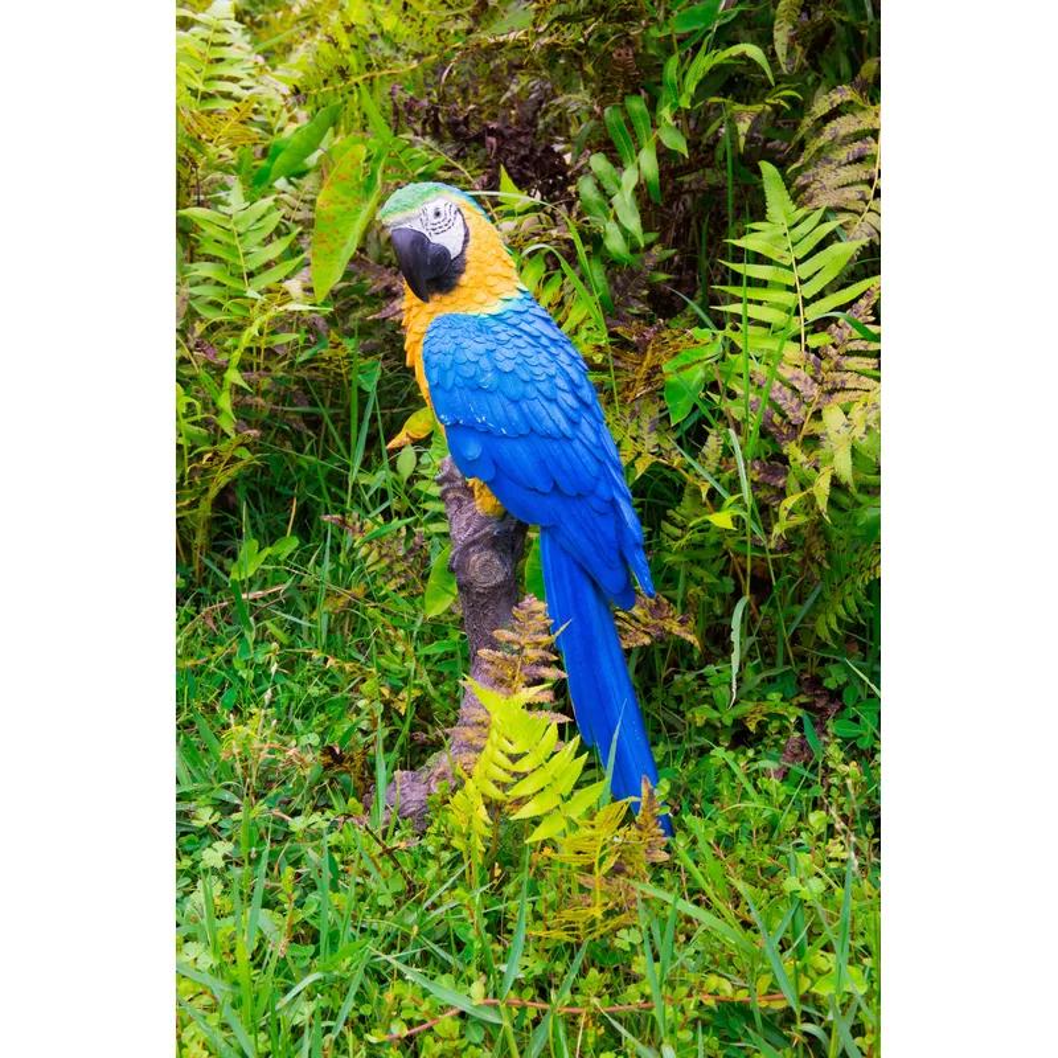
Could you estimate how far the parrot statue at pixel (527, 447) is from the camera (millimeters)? ~1645 millimeters
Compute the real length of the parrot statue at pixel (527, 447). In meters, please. ~0.640 meters
